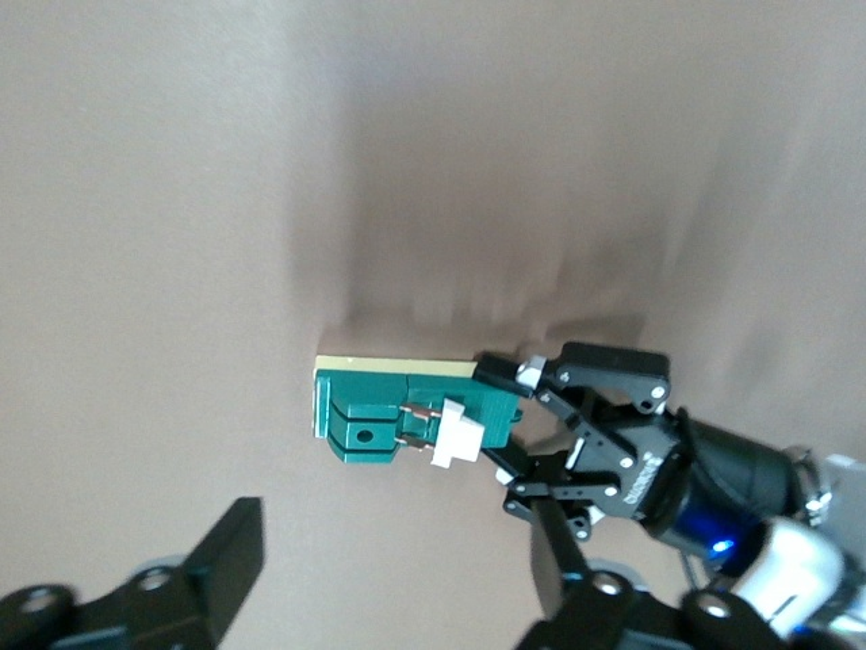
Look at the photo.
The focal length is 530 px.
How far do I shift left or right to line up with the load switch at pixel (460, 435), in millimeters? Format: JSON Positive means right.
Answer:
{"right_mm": 26}
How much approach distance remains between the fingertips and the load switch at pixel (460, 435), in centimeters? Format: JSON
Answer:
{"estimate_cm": 12.6}
